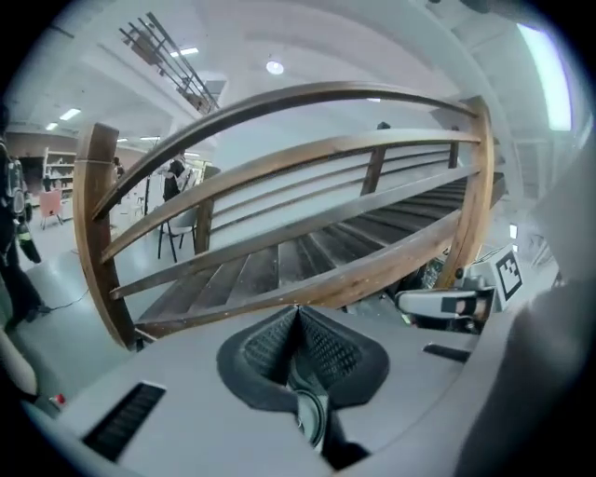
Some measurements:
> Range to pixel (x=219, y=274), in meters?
Approximately 1.077 meters.
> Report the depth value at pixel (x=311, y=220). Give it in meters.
About 0.411 meters.
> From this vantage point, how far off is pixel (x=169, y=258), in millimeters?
1653 millimeters, roughly.
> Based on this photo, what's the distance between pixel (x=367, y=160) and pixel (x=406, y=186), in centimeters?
About 190.7 centimeters, straight-line.
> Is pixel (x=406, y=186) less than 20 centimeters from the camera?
No
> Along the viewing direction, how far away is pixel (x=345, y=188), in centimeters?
About 195.0 centimeters.
